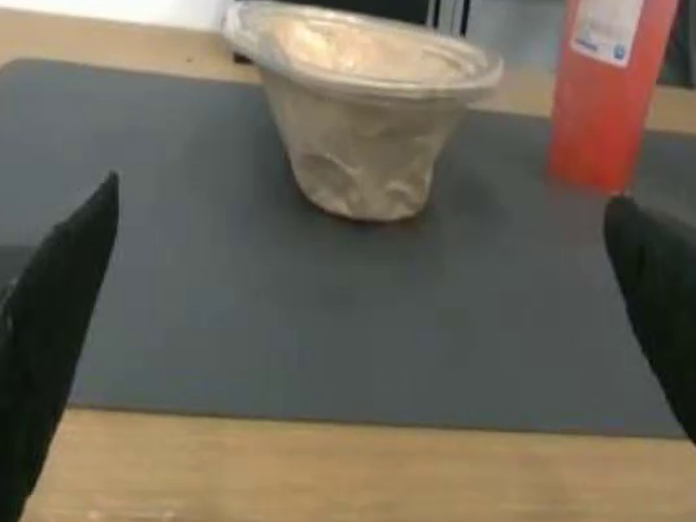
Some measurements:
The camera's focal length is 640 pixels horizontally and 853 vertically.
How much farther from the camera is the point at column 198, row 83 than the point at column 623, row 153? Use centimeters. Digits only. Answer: 10.6
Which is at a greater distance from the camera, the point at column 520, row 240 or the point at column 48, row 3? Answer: point at column 48, row 3
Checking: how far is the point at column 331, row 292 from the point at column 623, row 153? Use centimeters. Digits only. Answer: 24.8
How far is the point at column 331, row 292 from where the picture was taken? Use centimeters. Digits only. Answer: 27.8
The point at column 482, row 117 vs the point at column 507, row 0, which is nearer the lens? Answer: point at column 482, row 117
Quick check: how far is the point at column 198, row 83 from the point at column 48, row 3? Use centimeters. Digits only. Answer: 32.8
